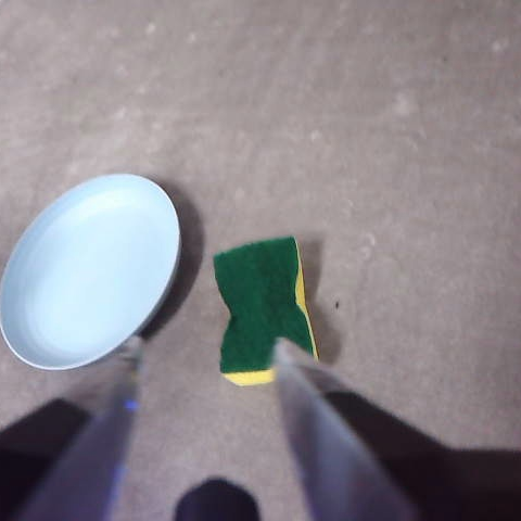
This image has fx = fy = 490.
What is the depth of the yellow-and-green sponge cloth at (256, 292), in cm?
36.5
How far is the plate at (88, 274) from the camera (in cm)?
44.1
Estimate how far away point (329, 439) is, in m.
0.093
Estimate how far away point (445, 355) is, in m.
0.316
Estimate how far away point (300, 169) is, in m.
0.434
